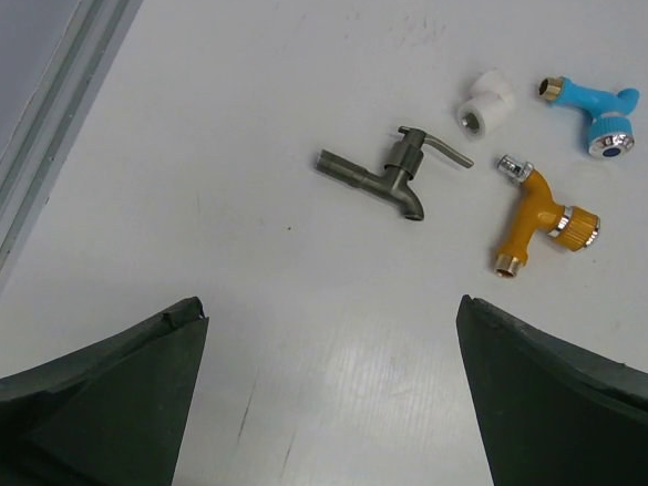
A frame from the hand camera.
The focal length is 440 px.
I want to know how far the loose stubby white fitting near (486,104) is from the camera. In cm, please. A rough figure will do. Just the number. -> 39
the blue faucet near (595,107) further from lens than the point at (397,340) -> Yes.
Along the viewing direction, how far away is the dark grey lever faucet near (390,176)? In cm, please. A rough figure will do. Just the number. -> 38
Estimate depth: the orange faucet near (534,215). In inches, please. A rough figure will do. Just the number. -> 15
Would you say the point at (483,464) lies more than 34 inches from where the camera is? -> No.
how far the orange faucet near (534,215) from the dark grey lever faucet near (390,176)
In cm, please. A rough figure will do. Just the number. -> 14
